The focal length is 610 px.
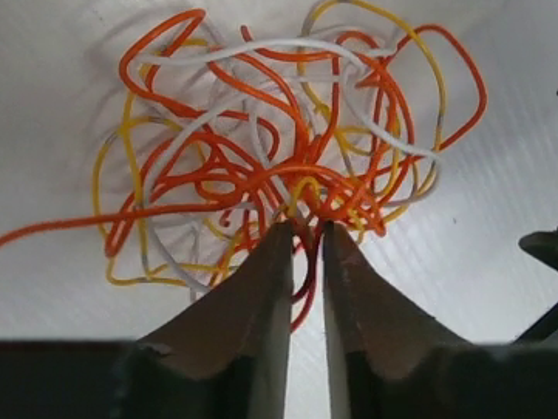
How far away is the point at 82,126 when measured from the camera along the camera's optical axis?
156 millimetres

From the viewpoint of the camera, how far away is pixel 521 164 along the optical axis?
0.215 m

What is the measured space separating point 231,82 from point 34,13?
5.1cm

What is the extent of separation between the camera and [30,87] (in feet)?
0.487

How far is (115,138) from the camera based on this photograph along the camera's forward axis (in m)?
0.160

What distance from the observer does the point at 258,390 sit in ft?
0.208

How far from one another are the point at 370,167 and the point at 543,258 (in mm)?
65

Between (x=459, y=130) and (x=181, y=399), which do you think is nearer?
(x=181, y=399)

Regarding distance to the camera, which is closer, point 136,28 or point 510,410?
point 510,410

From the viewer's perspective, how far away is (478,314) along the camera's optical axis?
236mm

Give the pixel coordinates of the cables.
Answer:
(280, 147)

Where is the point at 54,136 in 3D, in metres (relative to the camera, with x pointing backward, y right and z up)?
(-0.155, -0.057, 0.019)

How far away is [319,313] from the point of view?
20.7 cm

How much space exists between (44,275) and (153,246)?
0.030 metres

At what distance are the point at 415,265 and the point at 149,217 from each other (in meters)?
0.099

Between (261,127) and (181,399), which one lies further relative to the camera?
(261,127)

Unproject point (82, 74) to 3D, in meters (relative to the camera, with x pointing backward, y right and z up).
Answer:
(-0.152, -0.050, 0.034)

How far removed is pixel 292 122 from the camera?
0.176 m
